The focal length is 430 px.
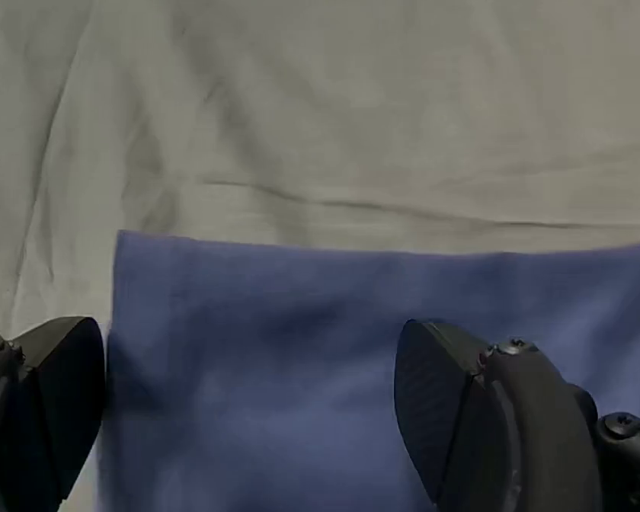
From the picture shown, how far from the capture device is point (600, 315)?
0.492ft

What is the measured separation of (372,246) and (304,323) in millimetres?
31

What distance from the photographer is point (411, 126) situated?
0.434ft

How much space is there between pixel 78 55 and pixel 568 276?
0.190m

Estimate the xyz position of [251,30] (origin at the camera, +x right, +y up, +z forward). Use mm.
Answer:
(-22, 74, 128)

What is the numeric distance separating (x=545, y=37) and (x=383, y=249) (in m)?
0.131

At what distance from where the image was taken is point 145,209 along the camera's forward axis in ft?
0.353

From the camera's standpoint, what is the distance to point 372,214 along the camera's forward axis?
4.79 inches

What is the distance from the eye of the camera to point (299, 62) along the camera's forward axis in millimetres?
129

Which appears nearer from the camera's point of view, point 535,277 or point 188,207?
point 188,207

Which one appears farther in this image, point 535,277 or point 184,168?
point 535,277

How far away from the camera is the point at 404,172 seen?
127 millimetres

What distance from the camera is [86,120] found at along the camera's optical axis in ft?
0.356

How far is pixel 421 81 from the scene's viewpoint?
0.452 feet

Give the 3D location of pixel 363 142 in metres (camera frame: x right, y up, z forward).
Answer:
(0.014, 0.034, 0.127)

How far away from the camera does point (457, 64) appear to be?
14.4 centimetres

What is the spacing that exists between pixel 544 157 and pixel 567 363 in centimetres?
7.5

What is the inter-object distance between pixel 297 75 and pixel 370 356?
91 mm

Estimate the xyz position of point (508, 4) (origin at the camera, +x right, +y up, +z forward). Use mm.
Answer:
(90, 105, 162)
